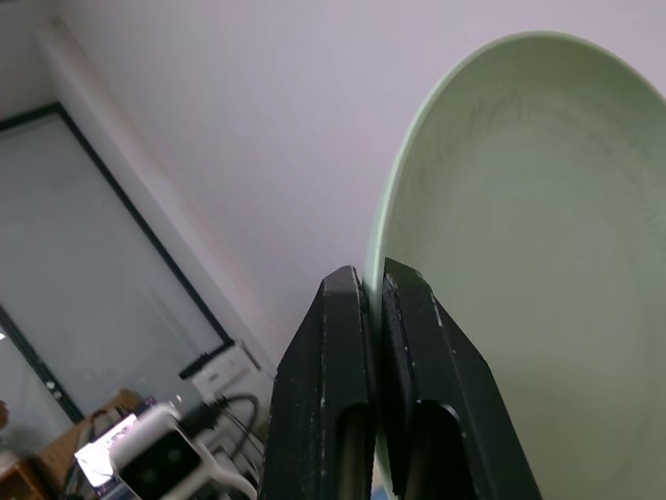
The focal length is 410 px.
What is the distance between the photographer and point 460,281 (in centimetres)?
12.3

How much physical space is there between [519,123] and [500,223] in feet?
0.118

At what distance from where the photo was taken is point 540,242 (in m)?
0.143

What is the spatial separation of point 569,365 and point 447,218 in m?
0.068

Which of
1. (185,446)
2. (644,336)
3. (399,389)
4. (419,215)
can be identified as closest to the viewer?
(399,389)

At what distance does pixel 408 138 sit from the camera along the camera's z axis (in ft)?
0.303

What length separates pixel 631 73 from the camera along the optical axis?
146mm

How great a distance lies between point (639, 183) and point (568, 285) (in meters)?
0.061

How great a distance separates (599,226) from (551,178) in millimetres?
32

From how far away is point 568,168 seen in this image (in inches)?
6.08

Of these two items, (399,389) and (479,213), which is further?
(479,213)

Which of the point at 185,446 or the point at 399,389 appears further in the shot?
the point at 185,446

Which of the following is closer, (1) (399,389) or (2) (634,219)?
(1) (399,389)

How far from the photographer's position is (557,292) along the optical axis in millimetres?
142

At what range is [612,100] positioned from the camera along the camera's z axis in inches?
5.94

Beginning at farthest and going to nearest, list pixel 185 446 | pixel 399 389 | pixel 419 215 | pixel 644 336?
pixel 185 446 → pixel 644 336 → pixel 419 215 → pixel 399 389

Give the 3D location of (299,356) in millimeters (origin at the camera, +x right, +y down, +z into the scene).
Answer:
(-5, 17, 66)

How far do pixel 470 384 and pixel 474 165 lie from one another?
8.6 cm

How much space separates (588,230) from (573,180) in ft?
0.066

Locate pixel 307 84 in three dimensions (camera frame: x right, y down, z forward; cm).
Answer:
(-4.8, -33.9, 84.9)

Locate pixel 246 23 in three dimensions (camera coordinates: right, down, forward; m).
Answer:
(-0.180, -0.478, 0.867)

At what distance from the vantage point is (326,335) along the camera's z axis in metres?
0.067

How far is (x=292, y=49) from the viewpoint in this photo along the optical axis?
0.830 meters
